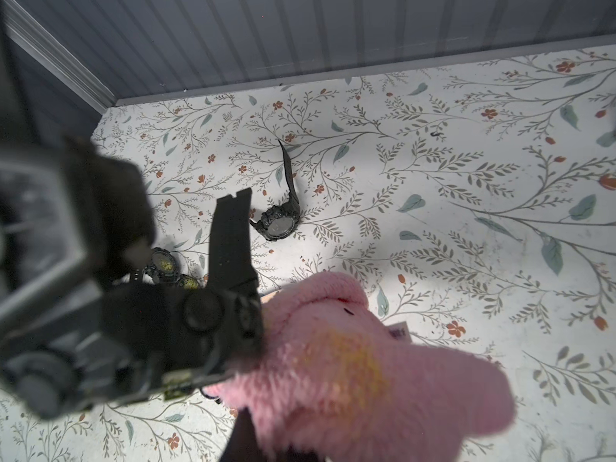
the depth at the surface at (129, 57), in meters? Roughly 0.529 m.
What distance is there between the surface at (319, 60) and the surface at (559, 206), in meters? I get 0.389 m.
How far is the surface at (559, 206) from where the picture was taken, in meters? Around 0.300 m.
